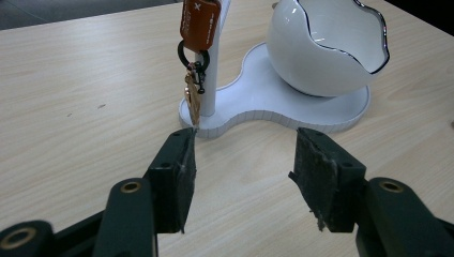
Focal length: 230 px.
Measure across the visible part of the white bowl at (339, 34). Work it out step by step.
Physical size ≈ 13.4 cm
Opposite edges: (267, 48), (387, 48)
Size in pixels = 387 - 267 = 120 px
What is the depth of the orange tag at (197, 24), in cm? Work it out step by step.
Physical size ≈ 2.4 cm
Opposite edges: (180, 23), (216, 27)
Size in pixels = √((216 - 180)² + (27 - 23)²) = 36 px
Distance = focal length · physical size / size in pixels = 230 · 2.4 / 36 = 15.3 cm
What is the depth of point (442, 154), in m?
0.262
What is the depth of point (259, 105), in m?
0.261
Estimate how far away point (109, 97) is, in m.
0.263
